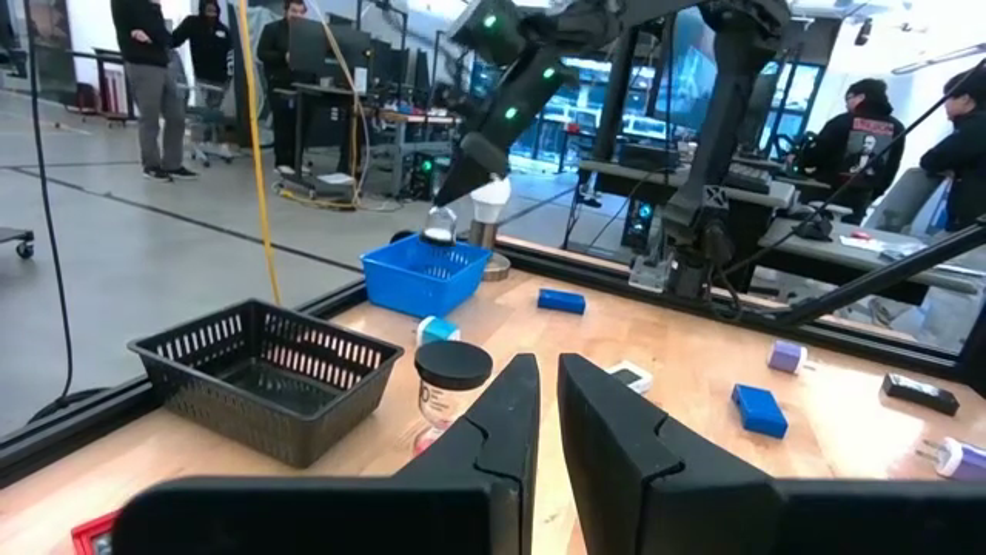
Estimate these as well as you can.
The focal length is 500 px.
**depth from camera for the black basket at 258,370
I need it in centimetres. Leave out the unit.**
41.8

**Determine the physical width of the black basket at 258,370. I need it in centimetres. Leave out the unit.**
16.1

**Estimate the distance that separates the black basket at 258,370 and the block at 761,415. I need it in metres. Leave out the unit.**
0.441

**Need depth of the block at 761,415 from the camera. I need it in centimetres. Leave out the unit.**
44.4

